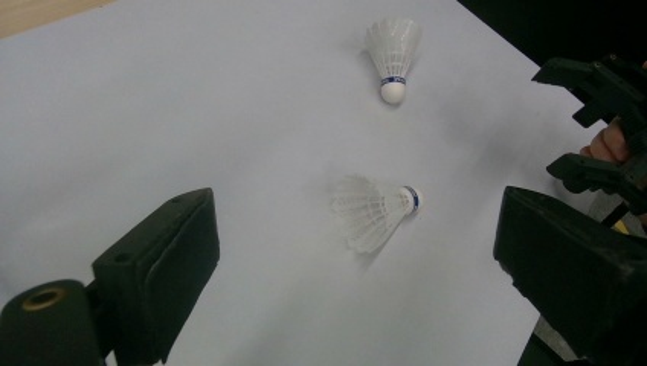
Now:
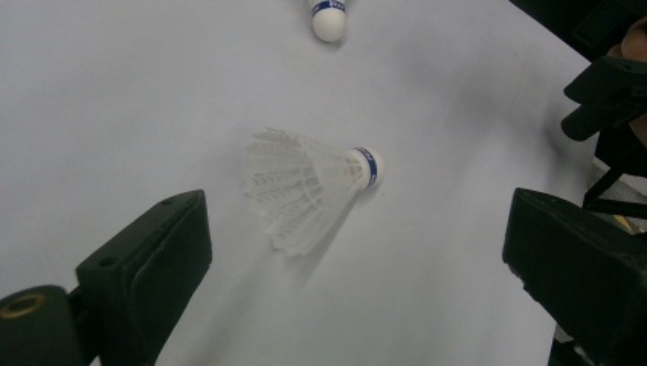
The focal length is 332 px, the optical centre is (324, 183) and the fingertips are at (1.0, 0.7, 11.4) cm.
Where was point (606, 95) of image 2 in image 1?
[571, 175]
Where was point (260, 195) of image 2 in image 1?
[341, 212]
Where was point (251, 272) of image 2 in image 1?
[331, 260]
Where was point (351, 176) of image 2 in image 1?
[401, 205]
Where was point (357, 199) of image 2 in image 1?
[403, 220]
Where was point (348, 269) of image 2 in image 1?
[393, 266]
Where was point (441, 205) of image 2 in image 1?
[462, 229]
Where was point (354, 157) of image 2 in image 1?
[404, 193]
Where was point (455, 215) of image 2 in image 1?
[471, 237]
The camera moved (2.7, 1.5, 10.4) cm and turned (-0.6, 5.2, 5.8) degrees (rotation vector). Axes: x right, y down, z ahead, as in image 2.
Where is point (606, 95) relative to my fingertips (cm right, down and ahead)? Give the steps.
Match in image 1: (571, 175)
Lens distortion: small
Corrected for the turn = (571, 175) rotated by (0.6, -5.2, -5.8) degrees = (525, 150)
Shift in x = 525 − 606 = -81 px
Pixels from centre = 525 − 324 = 201 px
Depth = (focal length × move right − pixels from centre × move ahead) ÷ shift = (332 × 2.7 − 201 × 10.4) ÷ (-81) = (896.4 − 2090.4) ÷ (-81) = -1194 ÷ (-81) = 14.7 cm
Right of the camera = (x − centre x) × depth ÷ focal length = (606 − 324) × 14.7 ÷ 332 = 12.5 cm
Down from the camera = (y − centre y) × depth ÷ focal length = (95 − 183) × 14.7 ÷ 332 = -3.9 cm
Offset = (right, down, depth) − fingertips = (12.5, -3.9, 14.7) − (1.0, 0.7, 11.4) = (11.5, -4.6, 3.3) cm
Would closing now pinch that exact spot? no
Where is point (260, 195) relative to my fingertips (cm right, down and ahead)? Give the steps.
Match in image 1: (341, 212)
Lens distortion: small
Corrected for the turn = (341, 212) rotated by (0.6, -5.2, -5.8) degrees = (314, 208)
Shift in x = 314 − 260 = 54 px
Pixels from centre = 314 − 324 = -10 px
Depth = (focal length × move right − pixels from centre × move ahead) ÷ shift = (332 × 2.7 − (-10) × 10.4) ÷ 54 = (896.4 − (-104)) ÷ 54 = 1000.4 ÷ 54 = 18.5 cm
Right of the camera = (x − centre x) × depth ÷ focal length = (260 − 324) × 18.5 ÷ 332 = -3.6 cm
Down from the camera = (y − centre y) × depth ÷ focal length = (195 − 183) × 18.5 ÷ 332 = 0.7 cm
Offset = (right, down, depth) − fingertips = (-3.6, 0.7, 18.5) − (1.0, 0.7, 11.4) = (-4.6, 0.0, 7.1) cm
Would closing now pinch that exact spot? no
